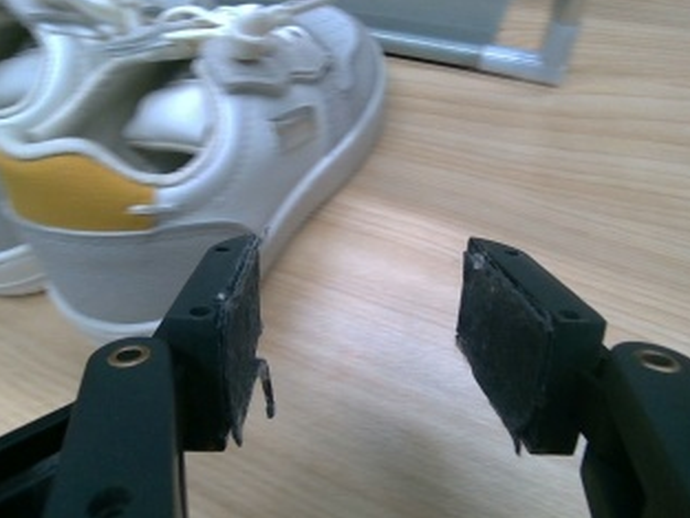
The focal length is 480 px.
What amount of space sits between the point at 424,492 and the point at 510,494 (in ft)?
0.068

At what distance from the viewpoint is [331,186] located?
17.4cm

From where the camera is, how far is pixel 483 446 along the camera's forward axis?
4.95 inches

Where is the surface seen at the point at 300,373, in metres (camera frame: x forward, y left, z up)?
(0.138, 0.013, -0.033)

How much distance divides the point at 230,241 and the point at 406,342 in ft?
0.226

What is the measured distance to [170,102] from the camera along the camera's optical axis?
0.425ft

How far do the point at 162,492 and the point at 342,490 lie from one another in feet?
0.279

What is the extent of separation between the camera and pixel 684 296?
0.150 metres

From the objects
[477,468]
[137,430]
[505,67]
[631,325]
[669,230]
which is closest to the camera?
[137,430]

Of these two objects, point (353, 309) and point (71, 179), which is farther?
point (353, 309)

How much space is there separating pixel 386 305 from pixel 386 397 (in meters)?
0.030

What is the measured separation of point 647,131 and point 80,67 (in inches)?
8.01

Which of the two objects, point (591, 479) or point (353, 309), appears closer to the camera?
point (591, 479)

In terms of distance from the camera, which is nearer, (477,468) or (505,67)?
(477,468)

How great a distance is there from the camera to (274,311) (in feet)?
0.495

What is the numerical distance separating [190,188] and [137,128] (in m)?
0.035

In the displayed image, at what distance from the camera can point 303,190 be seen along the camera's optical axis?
0.158m

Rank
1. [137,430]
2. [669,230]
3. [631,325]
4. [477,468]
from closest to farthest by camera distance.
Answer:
[137,430] < [477,468] < [631,325] < [669,230]

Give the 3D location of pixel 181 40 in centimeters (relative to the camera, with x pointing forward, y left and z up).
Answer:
(12.7, 4.4, 5.9)

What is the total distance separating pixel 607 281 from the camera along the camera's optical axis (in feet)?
0.506

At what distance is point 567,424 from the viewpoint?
3.00 inches

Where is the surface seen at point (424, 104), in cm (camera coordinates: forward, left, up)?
(20.9, -3.4, 6.7)

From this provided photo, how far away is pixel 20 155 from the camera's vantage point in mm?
103
